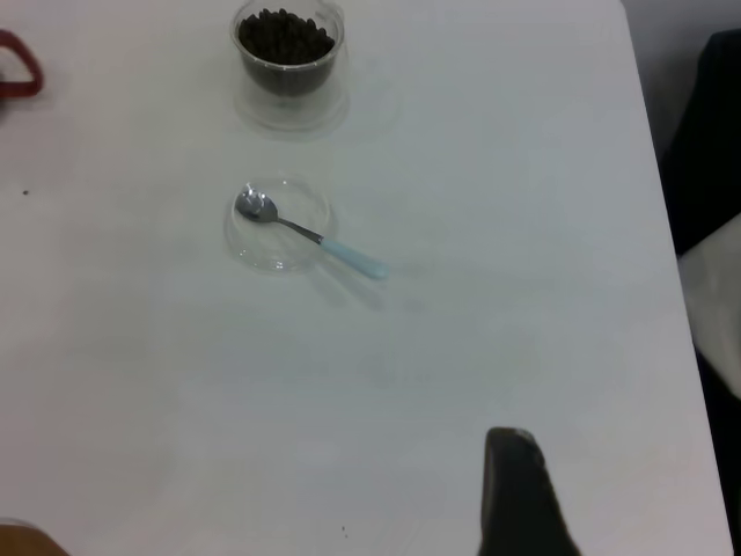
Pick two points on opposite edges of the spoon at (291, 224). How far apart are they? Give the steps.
Actual size ≈ 13.2 cm
Edges: (237, 197), (388, 272)
Apparent size = sqrt((388 - 237)^2 + (272 - 197)^2) = 169 px
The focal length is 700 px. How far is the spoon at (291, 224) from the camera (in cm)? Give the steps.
Distance = focal length * actual size / apparent size = 700 * 13.2 / 169 = 54.7 cm
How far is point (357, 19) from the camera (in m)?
0.67
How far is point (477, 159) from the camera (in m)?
0.59
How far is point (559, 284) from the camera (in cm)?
54.0
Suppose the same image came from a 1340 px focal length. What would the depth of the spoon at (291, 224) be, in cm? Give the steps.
Distance = focal length * actual size / apparent size = 1340 * 13.2 / 169 = 104.7 cm
